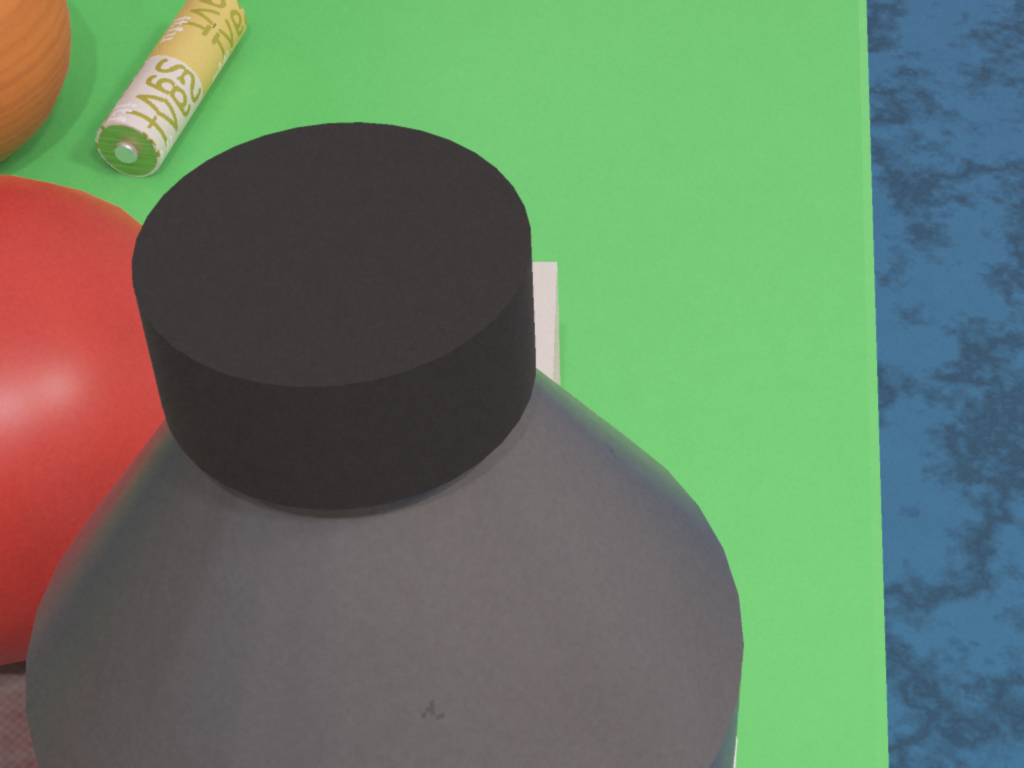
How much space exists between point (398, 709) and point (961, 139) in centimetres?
156.0

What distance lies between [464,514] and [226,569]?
0.02m

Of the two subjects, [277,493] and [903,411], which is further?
[903,411]

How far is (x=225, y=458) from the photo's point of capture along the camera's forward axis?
141 millimetres

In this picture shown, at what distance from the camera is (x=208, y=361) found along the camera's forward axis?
0.442 feet

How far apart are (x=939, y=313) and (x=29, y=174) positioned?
1172mm

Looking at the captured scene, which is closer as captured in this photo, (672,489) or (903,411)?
(672,489)

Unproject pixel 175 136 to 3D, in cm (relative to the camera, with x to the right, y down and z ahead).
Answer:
(-7.0, -5.1, 39.7)

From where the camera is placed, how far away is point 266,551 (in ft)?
0.48

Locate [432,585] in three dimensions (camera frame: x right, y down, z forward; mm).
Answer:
(-6, 16, 148)

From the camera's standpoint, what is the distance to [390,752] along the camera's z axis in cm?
15.0

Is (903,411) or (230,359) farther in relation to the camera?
(903,411)

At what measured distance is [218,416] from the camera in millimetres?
138

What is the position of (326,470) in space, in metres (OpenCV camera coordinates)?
(-0.013, 0.006, 0.139)

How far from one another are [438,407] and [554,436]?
0.02 metres

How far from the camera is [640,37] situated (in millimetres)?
426

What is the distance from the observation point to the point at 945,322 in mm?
1481

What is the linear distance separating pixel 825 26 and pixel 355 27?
106 mm

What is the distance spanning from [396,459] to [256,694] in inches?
0.97

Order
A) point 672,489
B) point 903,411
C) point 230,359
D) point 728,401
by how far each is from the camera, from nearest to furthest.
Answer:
point 230,359
point 672,489
point 728,401
point 903,411

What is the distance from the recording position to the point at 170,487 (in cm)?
15.4

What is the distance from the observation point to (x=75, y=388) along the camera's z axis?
0.874 ft

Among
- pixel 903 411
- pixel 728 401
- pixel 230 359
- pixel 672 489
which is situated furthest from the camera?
pixel 903 411
